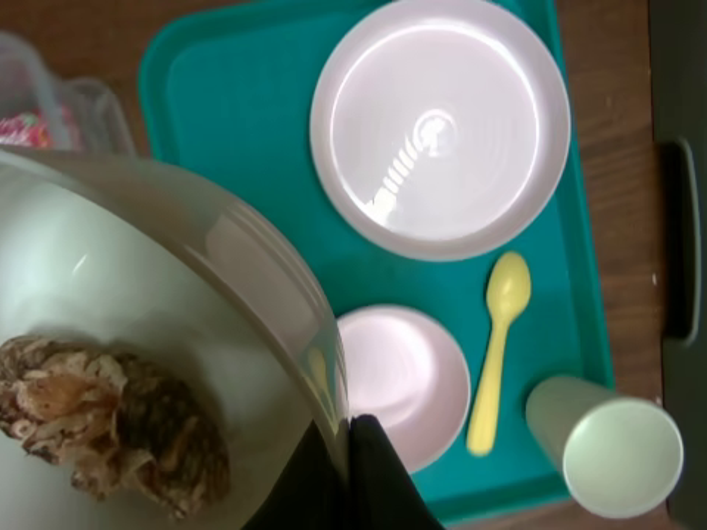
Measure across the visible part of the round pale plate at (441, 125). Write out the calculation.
True size ~ 18.5 cm
Edge pixels: (311, 130), (569, 130)
Apparent size = 569 - 311 = 258 px
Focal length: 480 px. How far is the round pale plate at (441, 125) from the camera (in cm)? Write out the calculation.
Depth = focal length * true size / apparent size = 480 * 18.5 / 258 = 34.4 cm
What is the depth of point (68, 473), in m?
0.133
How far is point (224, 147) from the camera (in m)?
0.354
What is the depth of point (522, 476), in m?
0.385
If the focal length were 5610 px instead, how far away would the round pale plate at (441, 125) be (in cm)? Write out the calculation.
Depth = focal length * true size / apparent size = 5610 * 18.5 / 258 = 402.3 cm
